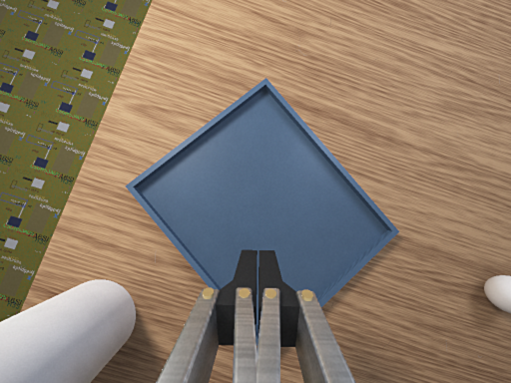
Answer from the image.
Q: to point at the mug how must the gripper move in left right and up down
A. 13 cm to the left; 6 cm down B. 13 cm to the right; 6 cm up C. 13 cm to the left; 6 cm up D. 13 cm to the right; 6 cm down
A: A
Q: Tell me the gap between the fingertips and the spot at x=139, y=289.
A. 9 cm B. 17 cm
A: B
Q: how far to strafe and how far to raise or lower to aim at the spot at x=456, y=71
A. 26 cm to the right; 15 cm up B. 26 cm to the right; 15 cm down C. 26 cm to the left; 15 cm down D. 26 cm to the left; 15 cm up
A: A
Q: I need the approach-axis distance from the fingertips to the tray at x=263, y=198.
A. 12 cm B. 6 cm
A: A
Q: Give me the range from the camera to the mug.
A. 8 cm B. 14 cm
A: B
